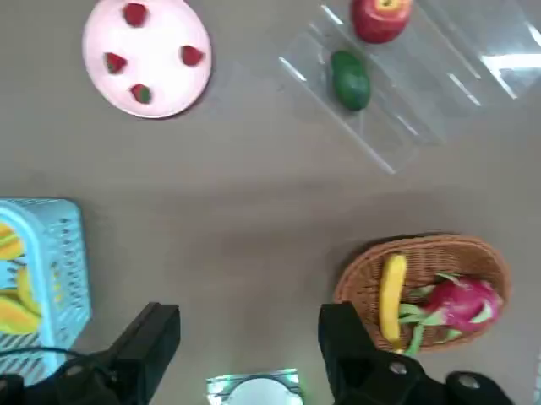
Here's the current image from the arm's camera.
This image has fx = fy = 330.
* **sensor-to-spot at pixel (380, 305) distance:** 631 millimetres.
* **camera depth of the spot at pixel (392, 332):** 629 millimetres.
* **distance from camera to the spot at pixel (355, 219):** 640 millimetres.
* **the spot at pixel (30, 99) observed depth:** 550 millimetres.
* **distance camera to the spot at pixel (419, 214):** 645 millimetres.
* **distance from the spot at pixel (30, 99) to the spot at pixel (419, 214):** 735 millimetres.
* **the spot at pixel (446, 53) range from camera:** 571 millimetres.
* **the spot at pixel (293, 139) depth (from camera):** 594 millimetres.
